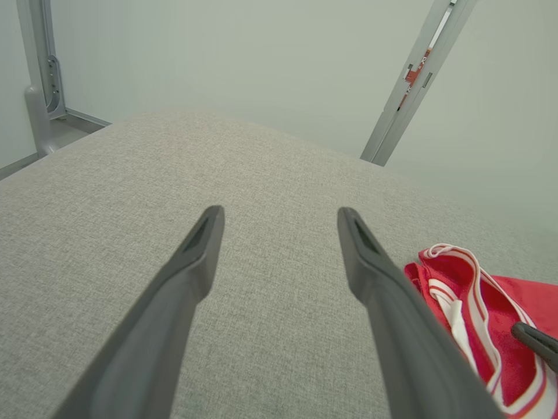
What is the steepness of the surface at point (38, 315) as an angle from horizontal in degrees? 0
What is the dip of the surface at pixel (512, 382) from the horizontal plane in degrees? 14
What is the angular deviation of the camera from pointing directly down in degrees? 48
